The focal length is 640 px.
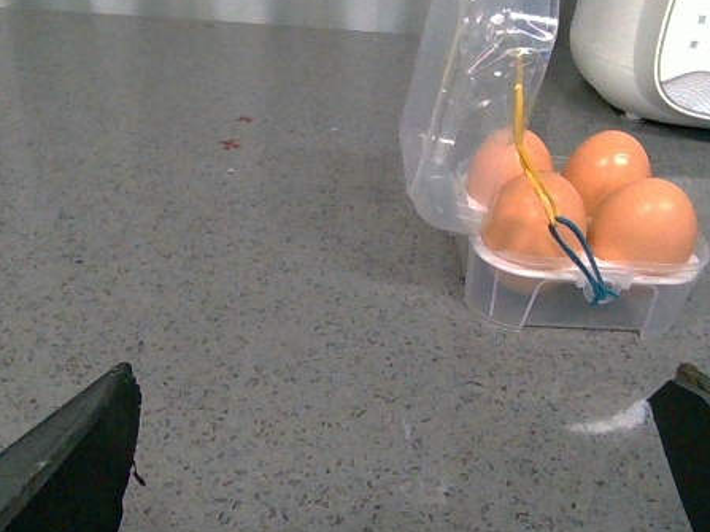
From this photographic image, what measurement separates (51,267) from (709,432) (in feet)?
0.905

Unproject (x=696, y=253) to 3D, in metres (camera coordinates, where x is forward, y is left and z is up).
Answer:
(0.264, -0.141, 0.005)

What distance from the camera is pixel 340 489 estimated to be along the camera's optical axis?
7.88 inches

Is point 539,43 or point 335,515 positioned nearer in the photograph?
point 335,515

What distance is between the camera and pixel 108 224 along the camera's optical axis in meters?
0.324

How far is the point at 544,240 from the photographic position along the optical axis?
254mm

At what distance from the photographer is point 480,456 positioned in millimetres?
215

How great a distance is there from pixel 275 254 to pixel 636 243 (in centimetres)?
16.1

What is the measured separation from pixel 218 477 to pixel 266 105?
346 millimetres

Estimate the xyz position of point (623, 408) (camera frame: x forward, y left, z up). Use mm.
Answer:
(239, -100, -53)

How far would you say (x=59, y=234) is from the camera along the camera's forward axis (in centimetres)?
31.4

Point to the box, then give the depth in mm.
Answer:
(532,297), 261 mm

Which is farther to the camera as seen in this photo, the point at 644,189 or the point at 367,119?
the point at 367,119

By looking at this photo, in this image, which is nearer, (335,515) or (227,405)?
(335,515)

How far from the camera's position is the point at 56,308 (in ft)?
0.868

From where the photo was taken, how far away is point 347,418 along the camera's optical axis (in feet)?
0.738

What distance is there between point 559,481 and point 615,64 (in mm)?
375

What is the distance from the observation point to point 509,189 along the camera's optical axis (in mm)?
265
